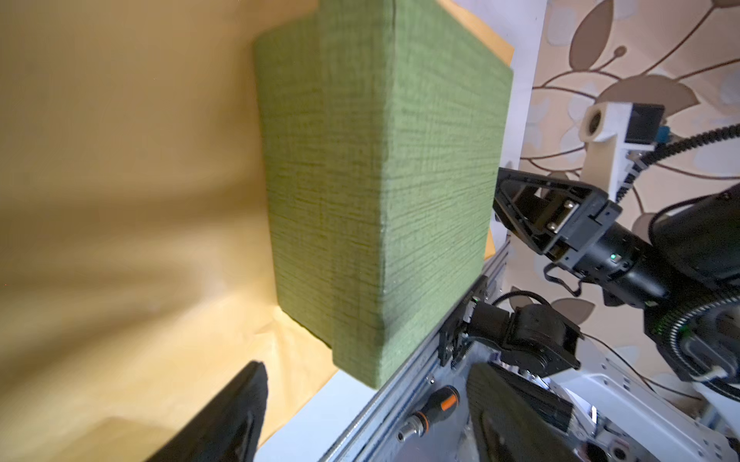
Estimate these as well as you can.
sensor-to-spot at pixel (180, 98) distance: 0.095 m
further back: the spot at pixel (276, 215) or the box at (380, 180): the spot at pixel (276, 215)
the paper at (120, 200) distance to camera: 0.088 m
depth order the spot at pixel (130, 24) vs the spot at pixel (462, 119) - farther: the spot at pixel (462, 119)
